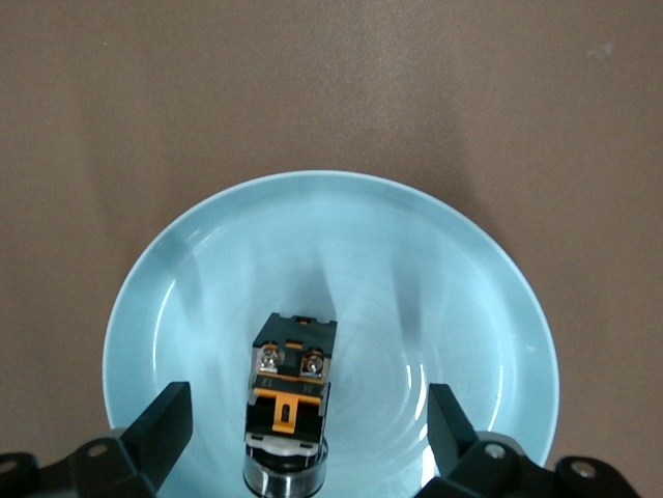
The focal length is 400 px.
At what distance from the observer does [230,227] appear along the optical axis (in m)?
0.167

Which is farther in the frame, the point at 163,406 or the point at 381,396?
the point at 381,396

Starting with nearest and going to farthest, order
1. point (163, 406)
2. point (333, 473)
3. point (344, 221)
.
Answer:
point (163, 406) < point (344, 221) < point (333, 473)

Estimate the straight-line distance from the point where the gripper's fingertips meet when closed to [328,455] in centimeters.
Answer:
3.9

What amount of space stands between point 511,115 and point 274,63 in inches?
3.79

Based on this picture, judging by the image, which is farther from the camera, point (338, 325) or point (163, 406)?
point (338, 325)

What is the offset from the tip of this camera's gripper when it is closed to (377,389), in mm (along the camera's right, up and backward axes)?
(29, 1, -15)

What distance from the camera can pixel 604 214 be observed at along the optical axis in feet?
0.533

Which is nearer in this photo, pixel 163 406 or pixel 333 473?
pixel 163 406

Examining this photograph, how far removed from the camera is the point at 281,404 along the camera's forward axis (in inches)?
5.78

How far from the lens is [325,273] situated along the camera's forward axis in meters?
0.172

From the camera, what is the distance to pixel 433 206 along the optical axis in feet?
0.493

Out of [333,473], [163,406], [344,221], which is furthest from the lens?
[333,473]

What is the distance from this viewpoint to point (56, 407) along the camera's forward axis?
0.636 ft

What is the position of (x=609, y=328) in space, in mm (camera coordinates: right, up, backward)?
(118, -32, -171)

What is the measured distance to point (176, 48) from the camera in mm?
160

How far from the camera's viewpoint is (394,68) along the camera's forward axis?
0.157 meters

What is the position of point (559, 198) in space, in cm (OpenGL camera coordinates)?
(9.2, 2.2, -16.2)

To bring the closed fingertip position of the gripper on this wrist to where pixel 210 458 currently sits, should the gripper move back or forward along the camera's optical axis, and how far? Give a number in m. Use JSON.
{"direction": "forward", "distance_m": 0.025}

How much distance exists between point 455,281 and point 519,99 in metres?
0.076

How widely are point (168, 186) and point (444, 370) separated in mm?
143

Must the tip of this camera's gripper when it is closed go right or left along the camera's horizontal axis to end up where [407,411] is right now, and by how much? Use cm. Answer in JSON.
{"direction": "right", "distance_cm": 4.3}

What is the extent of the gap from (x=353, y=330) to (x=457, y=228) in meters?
0.062

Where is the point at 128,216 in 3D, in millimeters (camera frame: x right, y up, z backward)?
(-90, 16, -174)

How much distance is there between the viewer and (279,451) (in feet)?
0.483

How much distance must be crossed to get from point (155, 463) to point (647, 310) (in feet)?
0.648

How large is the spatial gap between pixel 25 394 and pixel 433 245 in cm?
20.6
